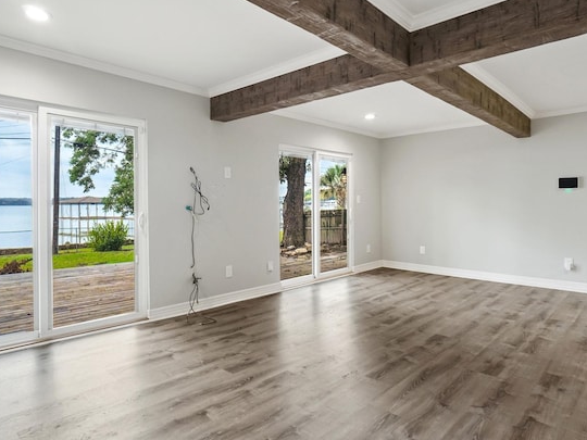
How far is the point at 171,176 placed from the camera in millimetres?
4091

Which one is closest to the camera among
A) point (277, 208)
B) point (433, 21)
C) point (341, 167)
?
point (433, 21)

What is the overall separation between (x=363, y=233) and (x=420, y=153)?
5.73ft

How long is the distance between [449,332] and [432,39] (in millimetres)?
2598

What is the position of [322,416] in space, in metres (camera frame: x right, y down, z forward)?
(0.17, 1.15, 2.18)

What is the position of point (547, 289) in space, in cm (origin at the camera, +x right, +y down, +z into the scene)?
(360, 99, 544)

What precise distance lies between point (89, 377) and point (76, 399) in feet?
1.00

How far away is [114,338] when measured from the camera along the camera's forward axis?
3386mm

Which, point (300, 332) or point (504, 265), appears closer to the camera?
point (300, 332)

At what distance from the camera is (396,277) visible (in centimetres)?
629

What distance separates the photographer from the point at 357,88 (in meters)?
3.38

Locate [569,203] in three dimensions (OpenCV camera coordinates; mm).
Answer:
(3851, -228, 5376)

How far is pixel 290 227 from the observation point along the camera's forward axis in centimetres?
573

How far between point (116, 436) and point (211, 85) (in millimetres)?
3490

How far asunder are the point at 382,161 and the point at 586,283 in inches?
145

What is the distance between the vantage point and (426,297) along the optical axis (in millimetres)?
5002

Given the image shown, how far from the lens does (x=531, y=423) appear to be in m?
2.16

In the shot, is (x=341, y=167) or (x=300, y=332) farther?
(x=341, y=167)

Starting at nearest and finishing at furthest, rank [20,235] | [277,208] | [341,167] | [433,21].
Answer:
[433,21]
[20,235]
[277,208]
[341,167]

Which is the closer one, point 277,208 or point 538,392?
point 538,392

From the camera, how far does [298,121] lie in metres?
5.57

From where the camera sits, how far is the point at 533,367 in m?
2.89

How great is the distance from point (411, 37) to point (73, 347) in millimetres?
3737
